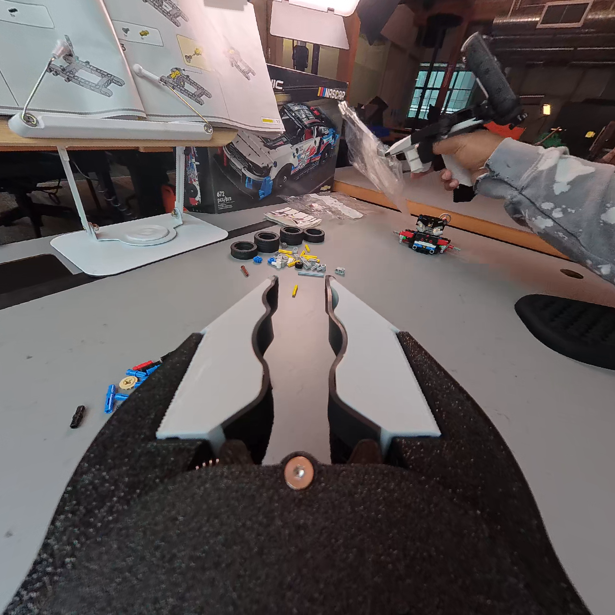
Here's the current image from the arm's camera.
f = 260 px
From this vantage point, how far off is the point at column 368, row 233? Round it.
It's roughly 56 cm from the lens.
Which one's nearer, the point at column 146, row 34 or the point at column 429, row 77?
The point at column 146, row 34 is closer to the camera.
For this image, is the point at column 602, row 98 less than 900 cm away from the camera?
yes
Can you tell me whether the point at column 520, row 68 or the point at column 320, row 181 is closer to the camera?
The point at column 320, row 181 sits closer.
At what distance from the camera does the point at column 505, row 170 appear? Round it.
The point at column 505, row 170 sits about 36 cm away.
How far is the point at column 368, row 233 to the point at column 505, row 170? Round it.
Around 25 cm.
